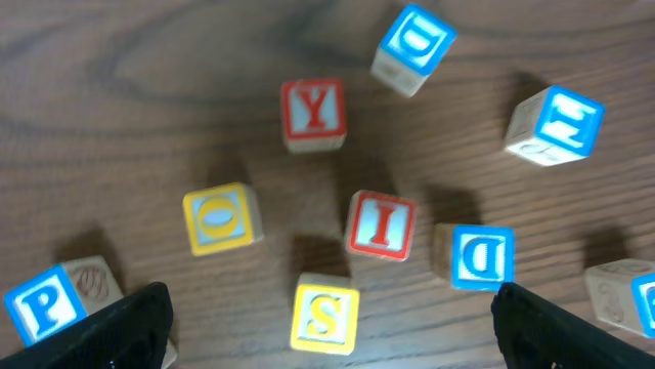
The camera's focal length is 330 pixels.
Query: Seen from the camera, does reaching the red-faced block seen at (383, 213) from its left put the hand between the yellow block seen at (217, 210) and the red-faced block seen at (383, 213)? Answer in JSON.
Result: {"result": "yes"}
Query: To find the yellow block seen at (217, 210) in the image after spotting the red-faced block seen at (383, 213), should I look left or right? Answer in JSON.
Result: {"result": "left"}
